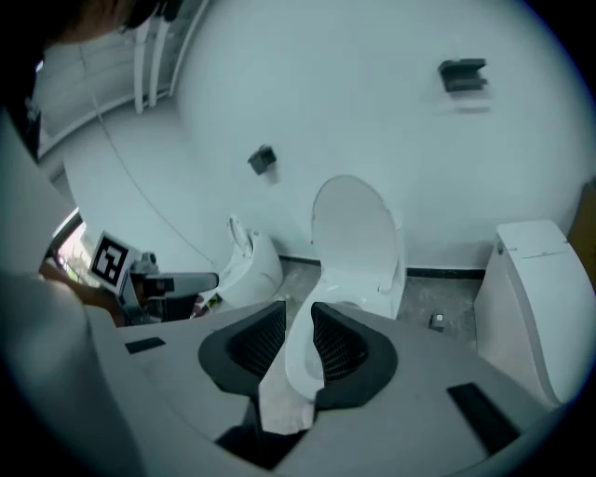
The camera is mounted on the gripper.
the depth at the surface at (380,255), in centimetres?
Estimated at 47.9 centimetres.
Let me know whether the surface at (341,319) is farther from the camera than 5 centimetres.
Yes.
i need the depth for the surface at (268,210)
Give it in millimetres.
It's 1265 millimetres away.
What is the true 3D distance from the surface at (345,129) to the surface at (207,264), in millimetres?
I'd say 1927 millimetres.
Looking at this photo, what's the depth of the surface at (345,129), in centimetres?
Estimated at 55.8 centimetres.
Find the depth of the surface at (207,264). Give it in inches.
It's roughly 63.0 inches from the lens.
